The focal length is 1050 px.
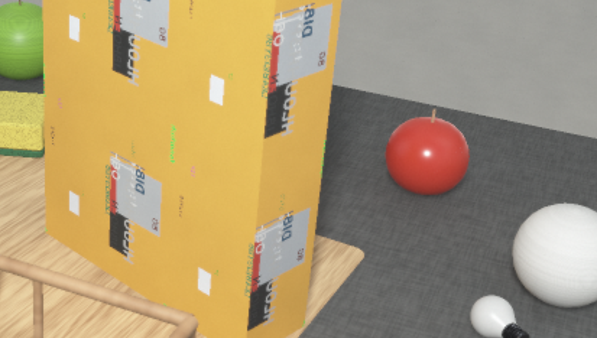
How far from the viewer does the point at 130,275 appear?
67.0 cm

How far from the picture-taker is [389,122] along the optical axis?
0.953 meters

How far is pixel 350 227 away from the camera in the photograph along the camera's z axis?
0.776 meters

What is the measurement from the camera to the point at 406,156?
802mm

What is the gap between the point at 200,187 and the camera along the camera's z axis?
59.9 cm

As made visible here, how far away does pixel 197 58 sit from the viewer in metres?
0.569

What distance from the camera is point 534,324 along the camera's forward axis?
27.11 inches

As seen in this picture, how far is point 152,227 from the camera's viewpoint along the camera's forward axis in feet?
2.100

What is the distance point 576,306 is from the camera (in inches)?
27.36
